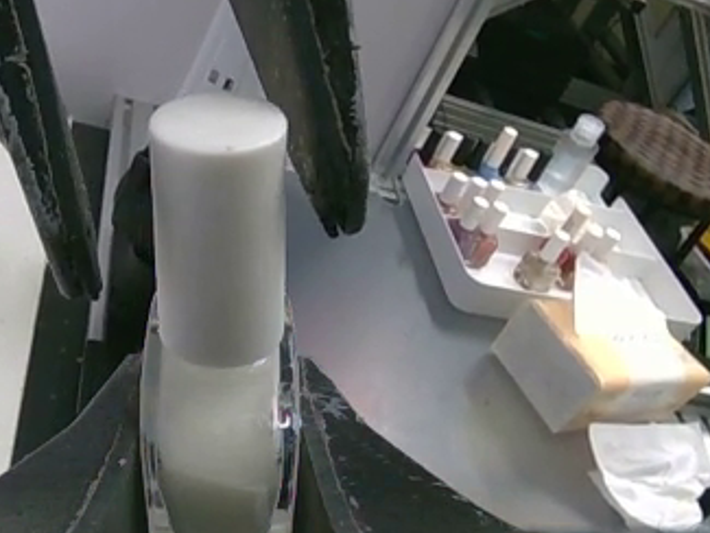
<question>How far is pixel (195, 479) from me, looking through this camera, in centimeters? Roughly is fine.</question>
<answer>11</answer>
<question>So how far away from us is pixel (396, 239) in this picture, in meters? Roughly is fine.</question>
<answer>0.86</answer>
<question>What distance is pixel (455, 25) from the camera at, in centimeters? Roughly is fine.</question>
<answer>85</answer>
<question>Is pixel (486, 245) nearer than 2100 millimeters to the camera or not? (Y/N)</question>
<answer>Y</answer>
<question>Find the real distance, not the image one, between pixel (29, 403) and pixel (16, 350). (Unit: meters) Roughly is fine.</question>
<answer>0.04</answer>
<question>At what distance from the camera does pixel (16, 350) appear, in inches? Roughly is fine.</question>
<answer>22</answer>
